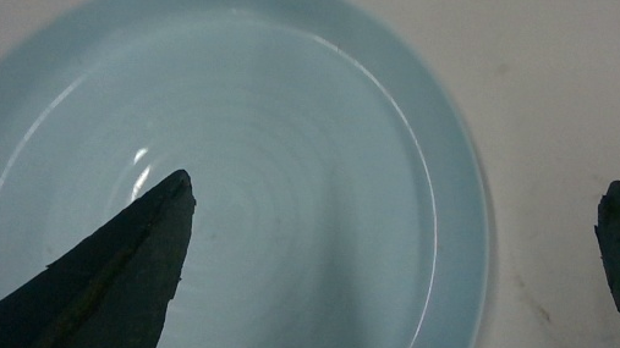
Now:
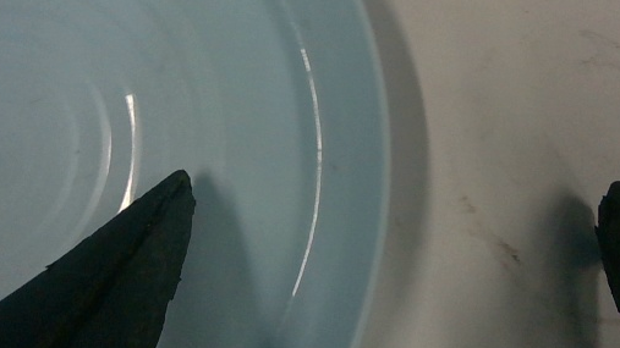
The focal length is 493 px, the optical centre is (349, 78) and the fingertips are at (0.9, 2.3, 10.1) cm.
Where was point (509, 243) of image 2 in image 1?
[544, 308]
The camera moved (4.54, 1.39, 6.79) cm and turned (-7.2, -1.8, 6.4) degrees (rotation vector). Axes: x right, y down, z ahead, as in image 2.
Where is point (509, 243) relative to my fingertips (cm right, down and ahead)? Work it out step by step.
Match in image 1: (544, 308)
Lens distortion: small
Without the rotation = (544, 308) rotated by (7.2, 1.8, -6.4) degrees = (573, 216)
Parallax in x = 573 - 509 = 64 px
Pixels from centre = 573 - 349 = 224 px
Depth = (focal length · move right - pixels from centre · move ahead) / parallax = (493 · 4.54 - 224 · 6.79) / 64 = (2238.22 - 1520.96) / 64 = 717.26 / 64 = 11.2 cm
Right of the camera = (x - centre x) · depth / focal length = (509 - 349) · 11.2 / 493 = 3.6 cm
Down from the camera = (y - centre y) · depth / focal length = (243 - 78) · 11.2 / 493 = 3.7 cm
Offset = (right, down, depth) - fingertips = (3.6, 3.7, 11.2) - (0.9, 2.3, 10.1) = (2.7, 1.4, 1.1) cm
Between the fingers? no
